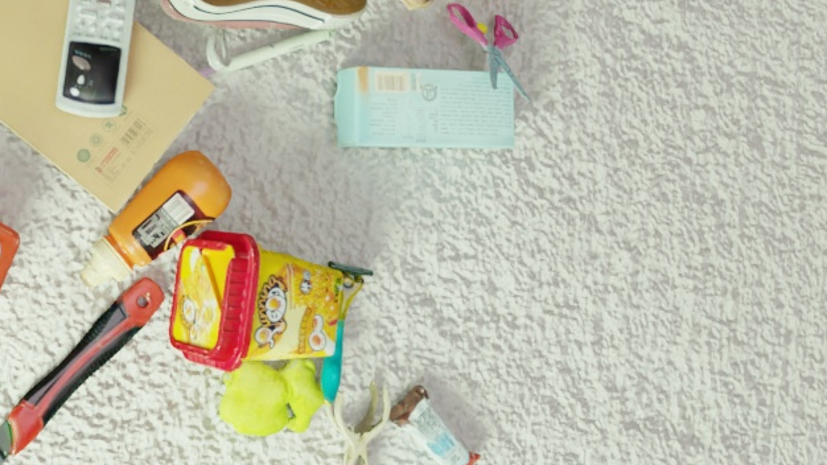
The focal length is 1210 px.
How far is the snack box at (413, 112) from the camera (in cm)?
116.6
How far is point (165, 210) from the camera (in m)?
1.030
